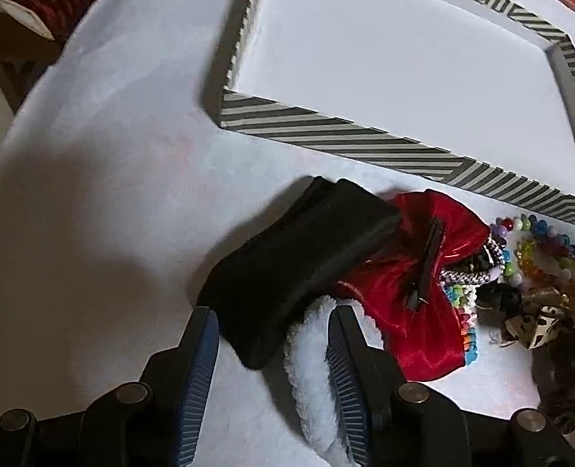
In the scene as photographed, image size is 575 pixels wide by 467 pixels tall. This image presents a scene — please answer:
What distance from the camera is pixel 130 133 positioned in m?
0.222

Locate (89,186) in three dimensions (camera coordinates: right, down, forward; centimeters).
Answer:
(-11.2, -2.6, 20.7)

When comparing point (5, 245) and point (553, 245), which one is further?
point (553, 245)

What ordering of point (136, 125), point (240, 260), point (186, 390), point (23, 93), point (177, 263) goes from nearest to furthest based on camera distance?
point (186, 390) < point (240, 260) < point (177, 263) < point (136, 125) < point (23, 93)

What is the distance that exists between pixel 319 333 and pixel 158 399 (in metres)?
0.093

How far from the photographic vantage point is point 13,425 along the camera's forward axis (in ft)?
0.203

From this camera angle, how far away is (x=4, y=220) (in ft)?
0.622

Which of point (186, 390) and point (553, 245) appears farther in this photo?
point (553, 245)

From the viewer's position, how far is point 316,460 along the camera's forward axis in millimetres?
182

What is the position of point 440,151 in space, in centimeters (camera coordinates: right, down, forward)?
(8.9, -4.6, 21.6)

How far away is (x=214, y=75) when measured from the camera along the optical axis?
9.72 inches

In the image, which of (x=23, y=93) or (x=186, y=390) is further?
(x=23, y=93)

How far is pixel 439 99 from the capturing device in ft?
0.916

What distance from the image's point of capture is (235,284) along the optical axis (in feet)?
0.569

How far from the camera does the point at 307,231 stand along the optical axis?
0.186 meters

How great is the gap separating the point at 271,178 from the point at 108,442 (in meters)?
0.184

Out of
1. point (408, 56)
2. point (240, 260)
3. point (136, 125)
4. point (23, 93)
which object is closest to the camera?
point (240, 260)

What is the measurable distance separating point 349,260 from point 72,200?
0.506 ft

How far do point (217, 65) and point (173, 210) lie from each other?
0.109 metres

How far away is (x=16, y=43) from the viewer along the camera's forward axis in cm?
62.0

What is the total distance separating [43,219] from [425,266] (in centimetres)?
20.8

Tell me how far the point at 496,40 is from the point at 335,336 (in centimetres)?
37.0

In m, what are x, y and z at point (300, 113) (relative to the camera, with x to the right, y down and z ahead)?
(0.007, -0.064, 0.208)
